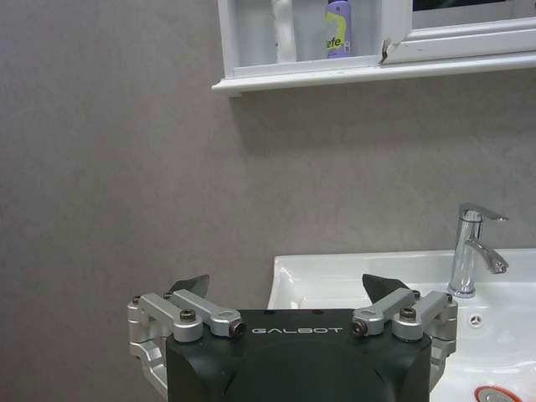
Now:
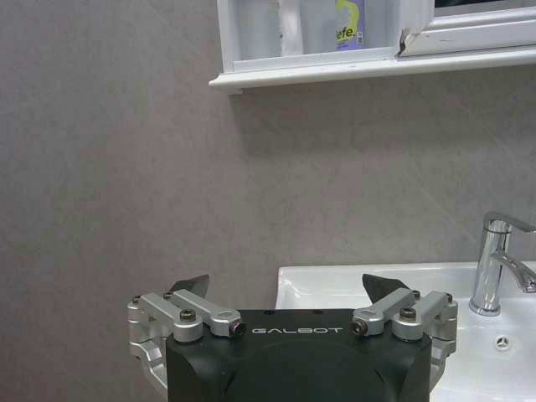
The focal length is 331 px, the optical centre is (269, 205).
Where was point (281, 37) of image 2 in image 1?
[277, 45]
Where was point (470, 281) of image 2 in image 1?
[448, 267]
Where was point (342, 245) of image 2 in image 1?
[334, 236]
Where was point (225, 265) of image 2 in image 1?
[226, 254]
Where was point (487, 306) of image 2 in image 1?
[463, 289]
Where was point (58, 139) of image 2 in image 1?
[70, 138]
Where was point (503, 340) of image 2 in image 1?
[476, 318]
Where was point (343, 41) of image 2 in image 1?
[332, 50]
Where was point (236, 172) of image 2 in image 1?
[236, 168]
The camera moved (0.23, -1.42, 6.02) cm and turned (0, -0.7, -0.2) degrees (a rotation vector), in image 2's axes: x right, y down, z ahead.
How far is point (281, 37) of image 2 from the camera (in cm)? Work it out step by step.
Match in image 1: (277, 45)
Lens distortion: small
Without the rotation = (277, 45) rotated by (0, 0.7, 0.2) degrees = (282, 45)
Shift in y = 45 − 37 = 8 px, too small to triangulate
Estimated depth ≈ 55.4 cm
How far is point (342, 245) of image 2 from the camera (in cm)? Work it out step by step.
Match in image 1: (334, 236)
Lens distortion: small
Without the rotation = (334, 236) rotated by (0, 0.7, 0.2) degrees = (338, 236)
Shift in y = 236 − 245 = -9 px, too small to triangulate
Estimated depth ≈ 70.0 cm
